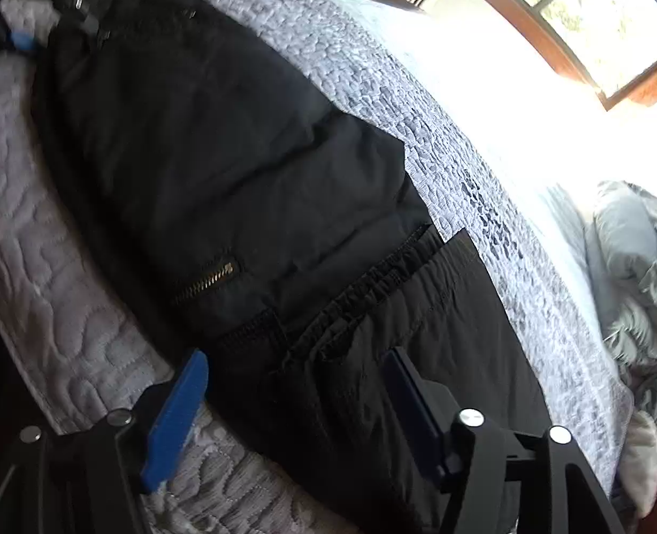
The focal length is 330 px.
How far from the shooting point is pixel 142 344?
15.5 centimetres

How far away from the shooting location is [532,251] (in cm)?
58.1

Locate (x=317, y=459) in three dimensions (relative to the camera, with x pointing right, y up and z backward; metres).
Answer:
(-0.004, -0.107, -0.160)

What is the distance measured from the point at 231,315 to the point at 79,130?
0.495 feet

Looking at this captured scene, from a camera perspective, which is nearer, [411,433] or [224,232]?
[411,433]

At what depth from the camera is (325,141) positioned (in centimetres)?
23.5

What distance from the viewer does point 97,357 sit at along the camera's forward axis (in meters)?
0.138

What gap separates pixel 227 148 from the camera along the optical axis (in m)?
0.192

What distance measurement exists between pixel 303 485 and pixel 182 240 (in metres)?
0.162

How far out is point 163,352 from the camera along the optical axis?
0.524ft

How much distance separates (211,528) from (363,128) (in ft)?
1.039

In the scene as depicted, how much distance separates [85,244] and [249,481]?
0.169 m

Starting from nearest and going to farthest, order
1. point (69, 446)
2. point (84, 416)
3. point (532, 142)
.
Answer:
1. point (69, 446)
2. point (84, 416)
3. point (532, 142)

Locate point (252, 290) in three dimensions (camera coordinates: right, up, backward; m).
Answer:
(-0.041, -0.013, -0.173)

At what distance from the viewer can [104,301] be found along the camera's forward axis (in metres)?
0.151

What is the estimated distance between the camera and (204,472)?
14.6cm

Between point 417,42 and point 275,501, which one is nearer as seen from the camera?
point 275,501

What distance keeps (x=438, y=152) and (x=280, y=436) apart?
18.47 inches

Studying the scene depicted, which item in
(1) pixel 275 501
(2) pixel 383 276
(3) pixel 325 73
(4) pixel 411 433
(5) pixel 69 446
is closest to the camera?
(5) pixel 69 446

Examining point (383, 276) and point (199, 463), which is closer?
point (199, 463)

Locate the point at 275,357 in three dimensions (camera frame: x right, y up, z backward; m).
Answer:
(-0.027, -0.048, -0.168)

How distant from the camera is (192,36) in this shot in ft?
0.688

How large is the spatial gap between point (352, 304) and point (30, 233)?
0.210m
